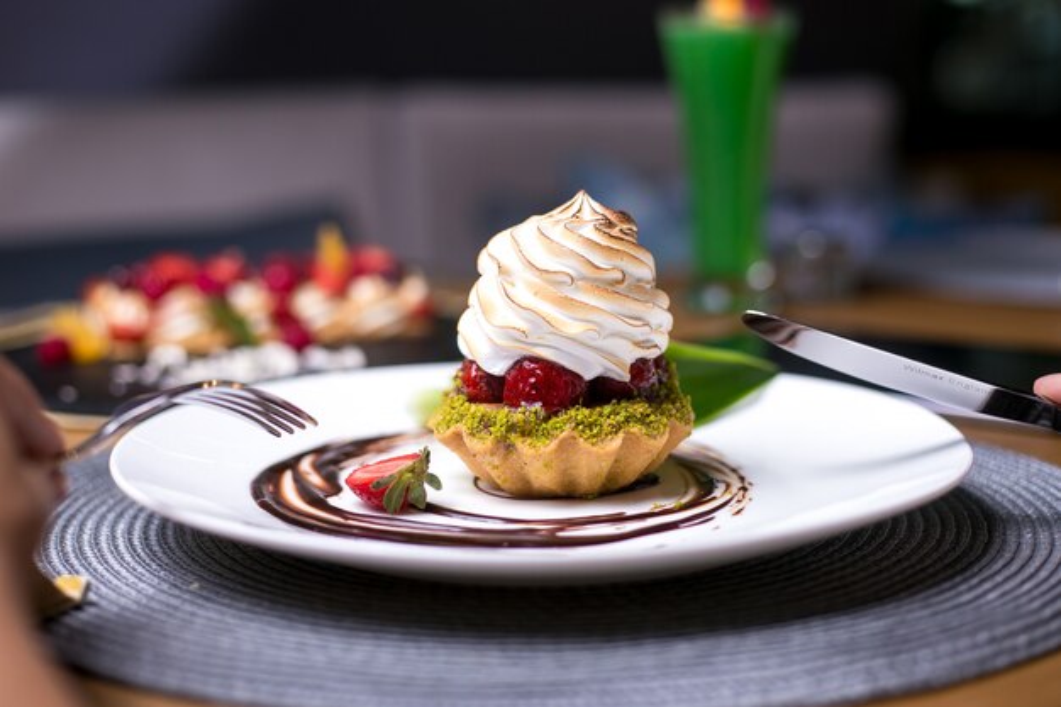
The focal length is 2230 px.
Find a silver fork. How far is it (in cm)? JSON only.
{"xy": [205, 397], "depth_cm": 73.1}
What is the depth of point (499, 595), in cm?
63.5
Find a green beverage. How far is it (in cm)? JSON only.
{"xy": [727, 144], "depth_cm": 125.4}
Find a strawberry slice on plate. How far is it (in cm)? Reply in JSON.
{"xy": [395, 482], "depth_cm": 68.6}
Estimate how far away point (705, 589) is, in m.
0.638
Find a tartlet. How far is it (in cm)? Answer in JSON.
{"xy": [565, 358], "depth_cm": 72.1}
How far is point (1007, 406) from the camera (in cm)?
70.0
